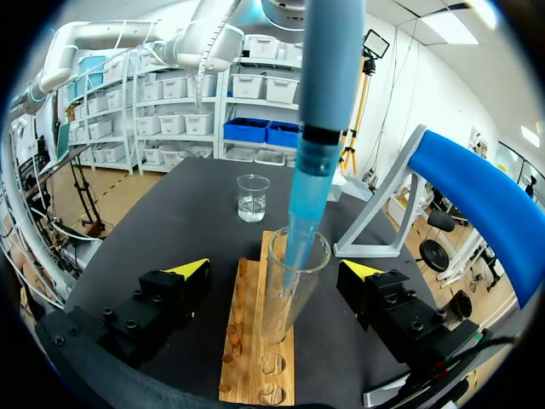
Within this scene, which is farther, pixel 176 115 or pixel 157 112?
pixel 157 112

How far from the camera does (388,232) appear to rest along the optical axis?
40.3cm

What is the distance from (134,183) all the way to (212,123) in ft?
4.060

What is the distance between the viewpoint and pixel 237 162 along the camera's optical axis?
0.637 m

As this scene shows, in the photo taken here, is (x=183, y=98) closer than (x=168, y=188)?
No

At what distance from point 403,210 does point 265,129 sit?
5.722 feet

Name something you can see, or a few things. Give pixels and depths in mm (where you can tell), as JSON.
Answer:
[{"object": "clear glass test tube", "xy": [280, 311]}, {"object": "wooden rack", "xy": [243, 349], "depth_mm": 151}]

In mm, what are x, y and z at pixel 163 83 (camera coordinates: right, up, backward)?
(-1227, 1268, -1370)

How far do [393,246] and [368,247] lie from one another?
6.9 cm

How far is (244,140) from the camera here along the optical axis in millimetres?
1672

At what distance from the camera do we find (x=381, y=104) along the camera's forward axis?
1.866m

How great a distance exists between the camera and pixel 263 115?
6.749 feet

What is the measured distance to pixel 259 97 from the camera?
4.962 feet

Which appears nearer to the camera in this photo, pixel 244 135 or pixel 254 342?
pixel 254 342

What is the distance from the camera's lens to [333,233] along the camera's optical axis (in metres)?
0.378

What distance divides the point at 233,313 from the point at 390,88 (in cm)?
276.2

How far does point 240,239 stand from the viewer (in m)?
0.331

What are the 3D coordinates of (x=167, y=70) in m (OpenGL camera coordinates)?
(-1.381, 1.635, -1.520)
